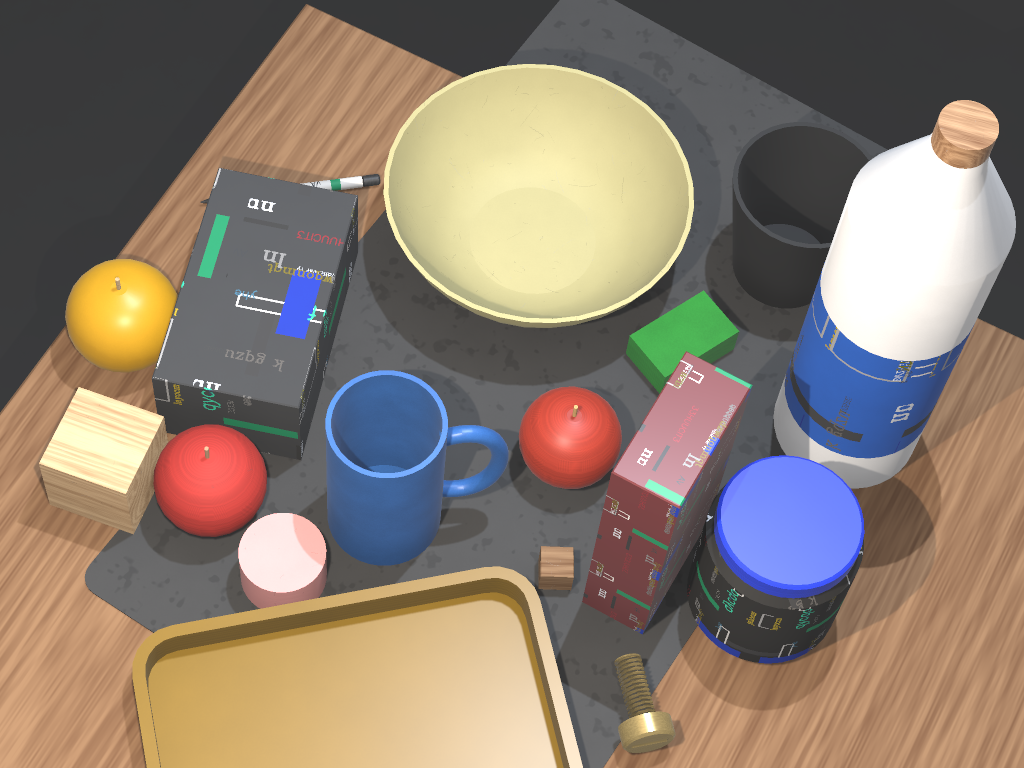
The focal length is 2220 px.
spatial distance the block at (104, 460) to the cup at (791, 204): 0.46 metres
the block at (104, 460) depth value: 1.25 metres
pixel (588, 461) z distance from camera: 1.28 metres
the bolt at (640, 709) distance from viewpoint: 1.23 metres
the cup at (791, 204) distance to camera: 1.40 metres
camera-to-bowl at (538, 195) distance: 1.42 metres
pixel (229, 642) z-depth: 1.26 metres
